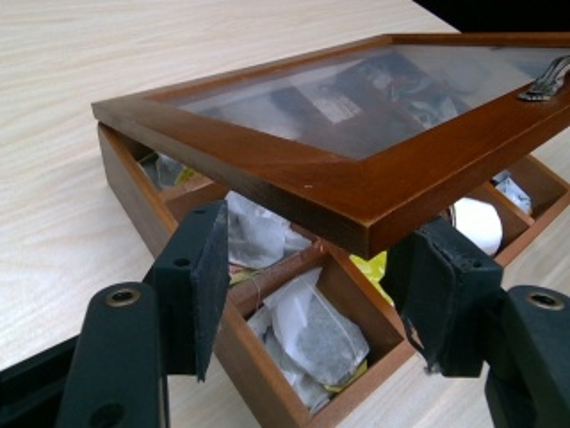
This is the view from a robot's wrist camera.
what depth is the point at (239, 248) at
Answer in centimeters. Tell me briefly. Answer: Roughly 18.7 cm from the viewpoint.
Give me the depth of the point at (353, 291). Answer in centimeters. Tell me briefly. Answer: Around 18.8 cm.
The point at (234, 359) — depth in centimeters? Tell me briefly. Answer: Looks like 17.6 cm.
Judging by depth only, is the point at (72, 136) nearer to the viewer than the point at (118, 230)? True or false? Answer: False.
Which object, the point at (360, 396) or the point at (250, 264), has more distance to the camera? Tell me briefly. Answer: Looks like the point at (250, 264).
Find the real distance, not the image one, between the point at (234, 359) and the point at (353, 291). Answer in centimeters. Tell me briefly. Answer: roughly 6.4 cm
